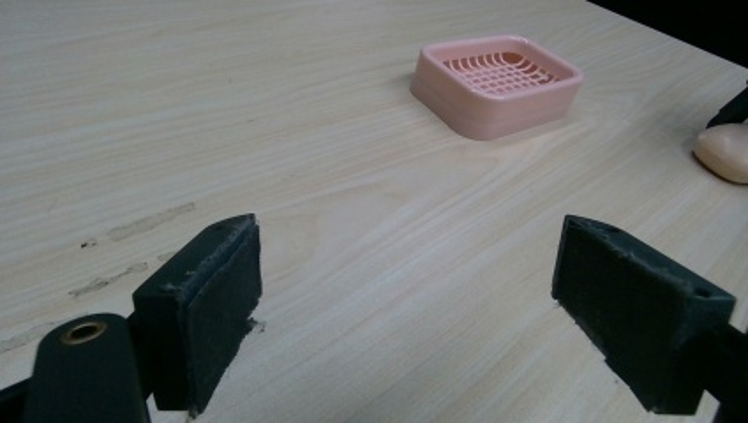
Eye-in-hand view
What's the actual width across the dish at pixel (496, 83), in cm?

About 13 centimeters.

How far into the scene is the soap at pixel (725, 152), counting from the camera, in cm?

Roughly 29 centimeters from the viewpoint.

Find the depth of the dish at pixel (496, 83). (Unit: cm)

30 centimeters, roughly.

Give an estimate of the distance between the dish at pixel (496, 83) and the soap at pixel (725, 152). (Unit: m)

About 0.18 meters apart.

